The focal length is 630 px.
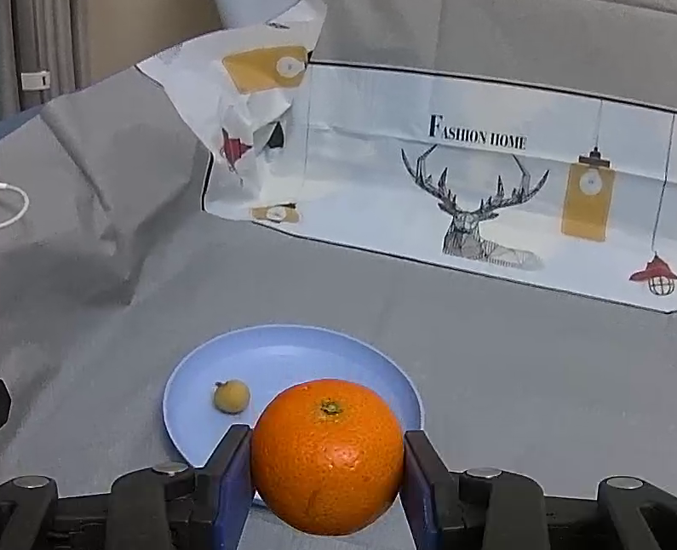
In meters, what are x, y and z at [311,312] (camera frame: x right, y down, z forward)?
(-0.026, 0.036, 0.615)

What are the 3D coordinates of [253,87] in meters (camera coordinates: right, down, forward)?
(-0.106, -0.235, 0.771)

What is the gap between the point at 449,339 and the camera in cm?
59.0

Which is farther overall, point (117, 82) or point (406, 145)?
point (406, 145)

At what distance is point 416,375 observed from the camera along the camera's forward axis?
1.782ft

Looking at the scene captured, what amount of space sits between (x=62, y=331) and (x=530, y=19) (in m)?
0.631

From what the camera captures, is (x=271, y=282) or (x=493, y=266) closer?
(x=271, y=282)

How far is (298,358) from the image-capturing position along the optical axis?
1.749ft

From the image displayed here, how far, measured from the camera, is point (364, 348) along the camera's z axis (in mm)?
528

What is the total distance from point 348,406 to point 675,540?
71 mm

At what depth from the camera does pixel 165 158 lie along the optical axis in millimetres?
624

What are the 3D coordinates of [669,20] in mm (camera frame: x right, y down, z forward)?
(407, -315, 663)

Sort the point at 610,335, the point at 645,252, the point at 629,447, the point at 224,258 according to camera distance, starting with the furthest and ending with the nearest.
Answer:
the point at 645,252
the point at 224,258
the point at 610,335
the point at 629,447

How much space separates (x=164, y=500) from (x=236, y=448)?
3.5 cm

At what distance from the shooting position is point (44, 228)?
463 millimetres

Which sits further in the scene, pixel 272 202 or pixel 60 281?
pixel 272 202

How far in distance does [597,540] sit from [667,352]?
0.578 meters

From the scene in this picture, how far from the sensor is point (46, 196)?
483 mm

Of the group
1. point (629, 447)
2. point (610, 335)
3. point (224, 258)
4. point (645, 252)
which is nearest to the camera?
point (629, 447)

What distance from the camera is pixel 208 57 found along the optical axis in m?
0.734

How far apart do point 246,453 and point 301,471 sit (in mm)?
12

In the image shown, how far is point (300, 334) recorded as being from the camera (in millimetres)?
540

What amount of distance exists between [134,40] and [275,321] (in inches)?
30.05
